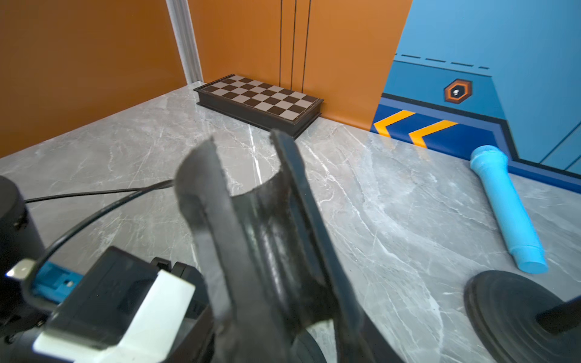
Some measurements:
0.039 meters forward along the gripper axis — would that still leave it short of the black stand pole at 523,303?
Yes.
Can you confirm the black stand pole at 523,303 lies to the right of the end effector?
Yes.
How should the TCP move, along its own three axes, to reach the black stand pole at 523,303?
Right by 0.254 meters, down by 0.121 meters, forward by 0.078 meters.
